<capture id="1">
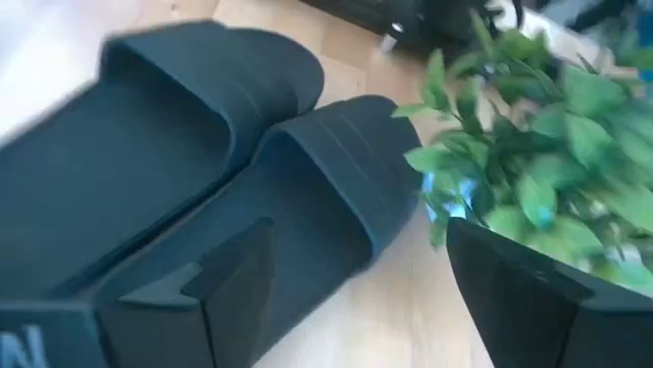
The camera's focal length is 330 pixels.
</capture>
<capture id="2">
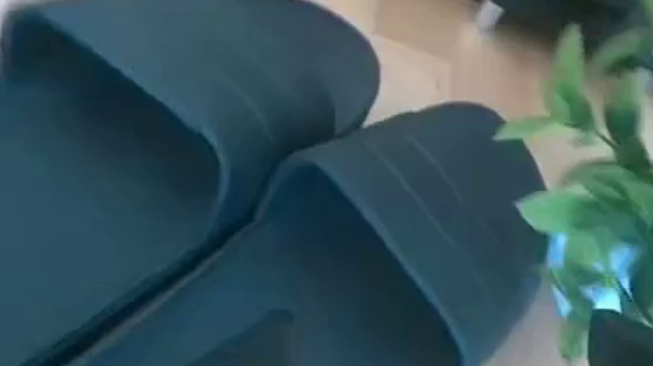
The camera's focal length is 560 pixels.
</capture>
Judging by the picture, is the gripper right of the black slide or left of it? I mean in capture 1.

Right.

